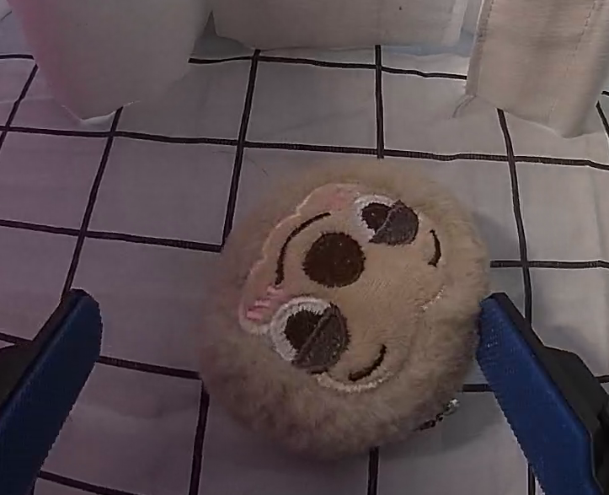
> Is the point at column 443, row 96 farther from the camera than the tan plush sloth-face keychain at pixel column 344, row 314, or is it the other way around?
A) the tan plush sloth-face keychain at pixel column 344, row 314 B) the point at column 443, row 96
B
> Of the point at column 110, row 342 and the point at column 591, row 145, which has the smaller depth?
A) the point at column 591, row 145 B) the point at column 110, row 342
B
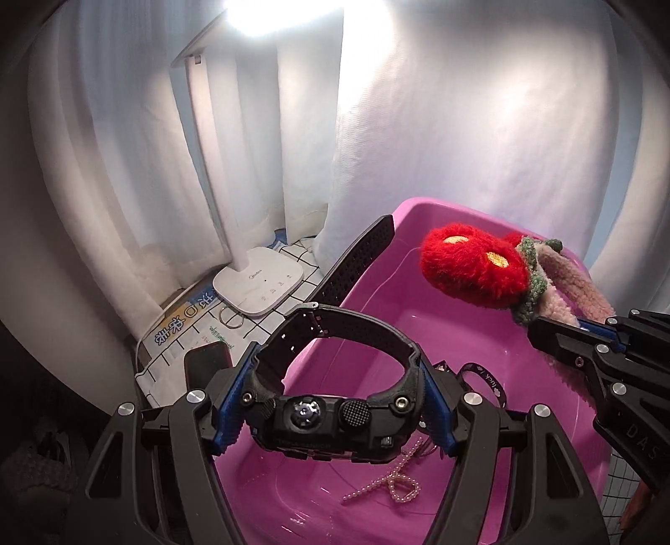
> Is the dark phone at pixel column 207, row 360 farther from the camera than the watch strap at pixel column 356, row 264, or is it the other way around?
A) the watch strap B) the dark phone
B
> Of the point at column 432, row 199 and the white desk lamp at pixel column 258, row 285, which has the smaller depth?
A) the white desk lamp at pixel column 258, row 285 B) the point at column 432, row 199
B
